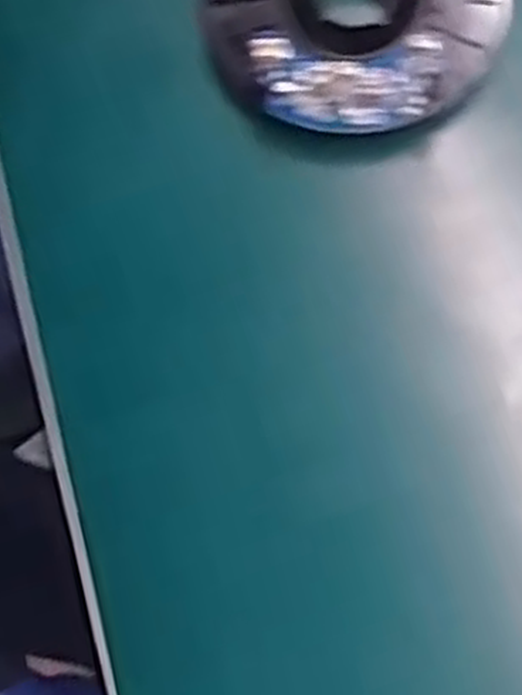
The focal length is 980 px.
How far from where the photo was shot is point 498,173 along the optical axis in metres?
0.329

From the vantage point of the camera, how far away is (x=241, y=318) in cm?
35.4

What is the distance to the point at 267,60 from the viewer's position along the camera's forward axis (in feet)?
1.031

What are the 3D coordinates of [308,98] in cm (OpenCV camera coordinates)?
(1.5, -8.2, 31.6)

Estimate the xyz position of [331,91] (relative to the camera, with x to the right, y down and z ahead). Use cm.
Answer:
(2.2, -8.4, 31.5)

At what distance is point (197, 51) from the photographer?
0.335 metres

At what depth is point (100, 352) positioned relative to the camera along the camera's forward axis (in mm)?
357

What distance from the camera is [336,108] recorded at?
31.6 cm

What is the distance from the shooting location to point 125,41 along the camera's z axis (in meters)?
0.337

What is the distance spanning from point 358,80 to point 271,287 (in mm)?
81

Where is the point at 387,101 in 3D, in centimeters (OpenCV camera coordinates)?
(4.1, -8.1, 31.4)

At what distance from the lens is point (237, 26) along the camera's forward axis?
13.05 inches

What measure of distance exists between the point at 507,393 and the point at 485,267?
0.144 ft

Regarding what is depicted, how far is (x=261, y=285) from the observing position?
351mm

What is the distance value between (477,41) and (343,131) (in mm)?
56
